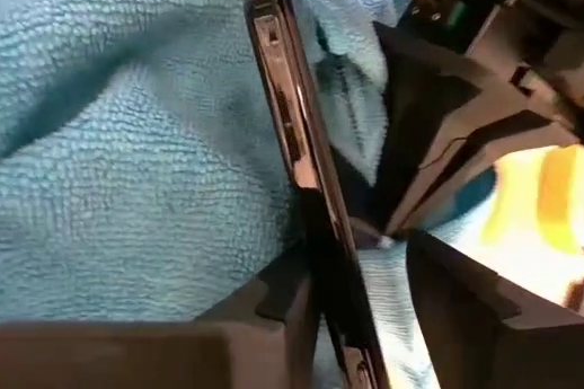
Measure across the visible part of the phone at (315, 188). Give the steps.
Physical size ≈ 1.0 cm
Edge pixels: (297, 193), (339, 183)
Apparent size = √((339 − 297)² + (193 − 183)²) = 43 px
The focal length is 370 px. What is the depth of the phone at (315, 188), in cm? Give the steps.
Depth = focal length × physical size ÷ apparent size = 370 × 1.0 ÷ 43 = 8.6 cm
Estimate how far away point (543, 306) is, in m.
0.06
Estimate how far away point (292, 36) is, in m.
0.08
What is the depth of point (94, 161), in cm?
9.4
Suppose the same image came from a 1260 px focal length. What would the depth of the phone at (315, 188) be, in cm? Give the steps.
Depth = focal length × physical size ÷ apparent size = 1260 × 1.0 ÷ 43 = 29.3 cm
